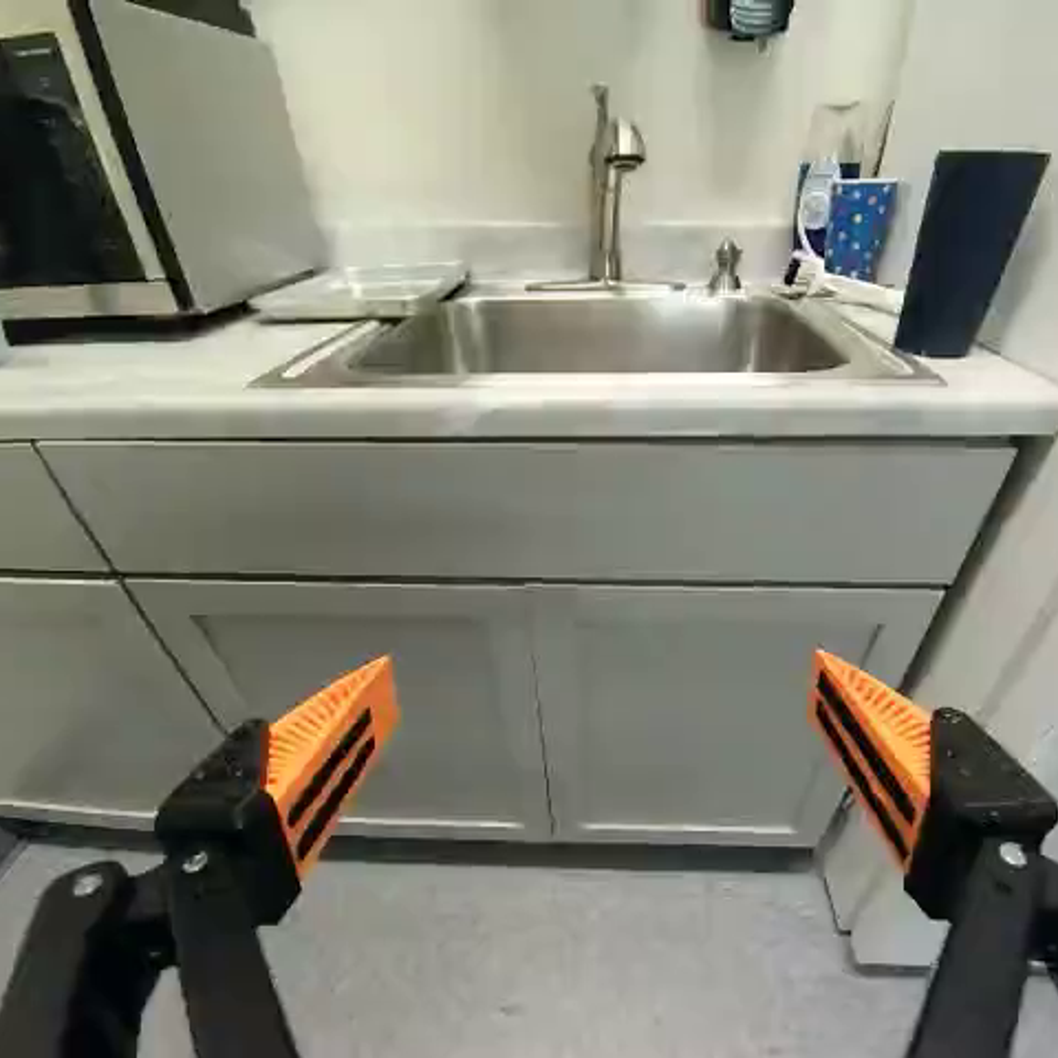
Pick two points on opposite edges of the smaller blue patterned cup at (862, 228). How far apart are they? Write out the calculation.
Physical size ≈ 8.4 cm
Endpoints: (830, 224), (889, 232)
Size in pixels = √((889 − 830)² + (232 − 224)²) = 60 px
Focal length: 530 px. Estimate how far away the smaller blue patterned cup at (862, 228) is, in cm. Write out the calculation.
Depth = focal length × physical size ÷ size in pixels = 530 × 8.4 ÷ 60 = 74.2 cm
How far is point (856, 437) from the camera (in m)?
0.463
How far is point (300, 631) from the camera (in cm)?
61.4
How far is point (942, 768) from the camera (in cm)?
11.8
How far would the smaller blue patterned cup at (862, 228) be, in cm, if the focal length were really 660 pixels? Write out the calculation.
Depth = focal length × physical size ÷ size in pixels = 660 × 8.4 ÷ 60 = 92.4 cm
